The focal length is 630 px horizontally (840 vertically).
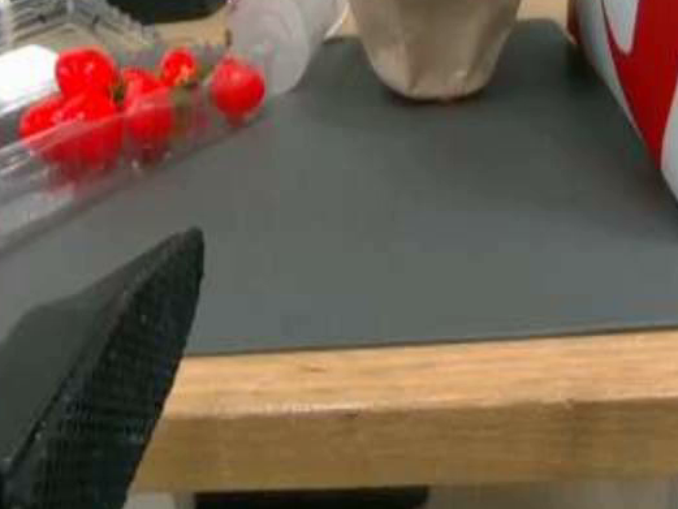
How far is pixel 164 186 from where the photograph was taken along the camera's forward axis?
0.331 meters

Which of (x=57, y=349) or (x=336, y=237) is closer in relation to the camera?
(x=57, y=349)

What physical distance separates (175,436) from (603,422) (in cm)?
12.4

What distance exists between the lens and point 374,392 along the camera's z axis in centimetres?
18.5

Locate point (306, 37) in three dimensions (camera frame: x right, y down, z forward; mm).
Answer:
(-21, -109, 424)

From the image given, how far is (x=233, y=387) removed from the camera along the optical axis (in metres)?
0.199

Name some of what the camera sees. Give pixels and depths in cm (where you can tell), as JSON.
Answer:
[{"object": "tan lidded bowl", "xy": [439, 8], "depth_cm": 33.0}, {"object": "clear plastic cup", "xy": [281, 0]}]

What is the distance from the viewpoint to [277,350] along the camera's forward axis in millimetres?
209

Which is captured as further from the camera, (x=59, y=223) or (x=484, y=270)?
(x=59, y=223)

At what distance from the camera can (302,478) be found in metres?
0.191

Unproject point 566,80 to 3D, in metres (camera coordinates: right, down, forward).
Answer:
(0.145, -0.083, 0.384)

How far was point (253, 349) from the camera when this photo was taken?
21.0 centimetres

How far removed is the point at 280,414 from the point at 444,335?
0.176ft

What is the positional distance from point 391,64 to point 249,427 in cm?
22.8

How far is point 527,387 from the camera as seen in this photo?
0.174 metres

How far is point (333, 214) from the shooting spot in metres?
0.281

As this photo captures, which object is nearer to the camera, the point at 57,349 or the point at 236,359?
the point at 57,349

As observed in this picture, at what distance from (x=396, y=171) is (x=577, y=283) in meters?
0.120
